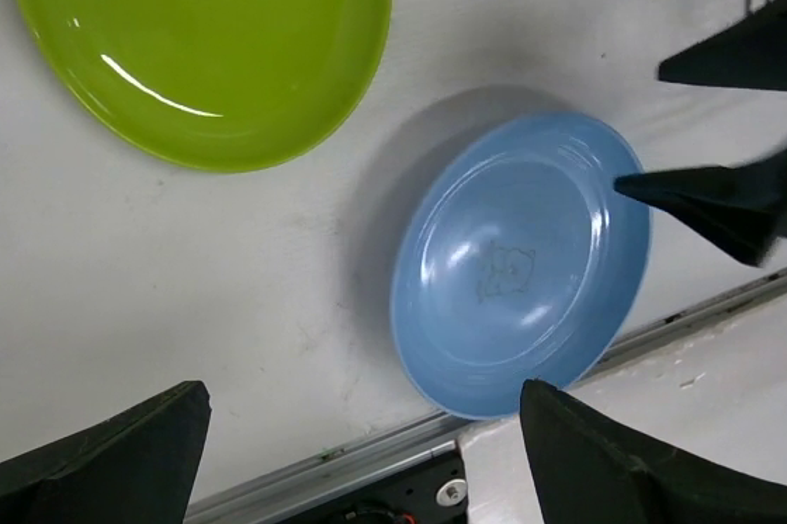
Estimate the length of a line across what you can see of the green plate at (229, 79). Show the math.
Physical size ~ 13.1 cm
Edges: (62, 79), (370, 79)
Size in pixels = 370 - 62 = 308 px
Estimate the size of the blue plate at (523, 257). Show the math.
Physical size ~ 19.7 cm
Edges: (435, 403), (607, 126)
Size in pixels = sqrt((607 - 435)**2 + (403 - 126)**2) = 326 px
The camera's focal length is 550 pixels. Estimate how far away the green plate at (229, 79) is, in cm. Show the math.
Distance = focal length * physical size / size in pixels = 550 * 13.1 / 308 = 23.4 cm
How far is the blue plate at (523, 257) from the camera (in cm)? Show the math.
Distance = focal length * physical size / size in pixels = 550 * 19.7 / 326 = 33.2 cm
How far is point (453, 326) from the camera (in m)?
0.368
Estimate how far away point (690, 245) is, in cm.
42.5
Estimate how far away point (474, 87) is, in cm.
30.0
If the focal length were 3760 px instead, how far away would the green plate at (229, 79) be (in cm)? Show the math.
Distance = focal length * physical size / size in pixels = 3760 * 13.1 / 308 = 159.9 cm
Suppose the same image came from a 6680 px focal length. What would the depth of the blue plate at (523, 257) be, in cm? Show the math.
Distance = focal length * physical size / size in pixels = 6680 * 19.7 / 326 = 403.7 cm
